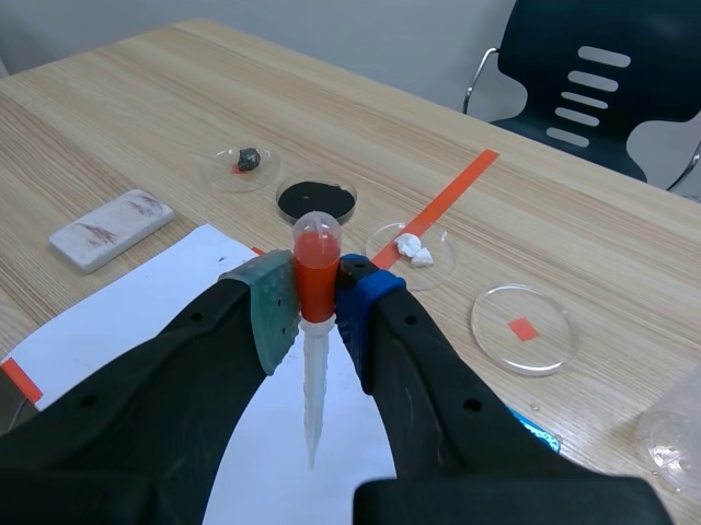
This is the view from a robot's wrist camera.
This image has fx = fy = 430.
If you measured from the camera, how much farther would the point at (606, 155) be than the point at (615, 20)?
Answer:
roughly 169 mm
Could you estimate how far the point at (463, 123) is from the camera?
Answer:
roughly 601 mm
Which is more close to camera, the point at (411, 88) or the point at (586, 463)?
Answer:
the point at (586, 463)
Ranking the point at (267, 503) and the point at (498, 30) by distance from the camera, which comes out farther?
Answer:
the point at (498, 30)
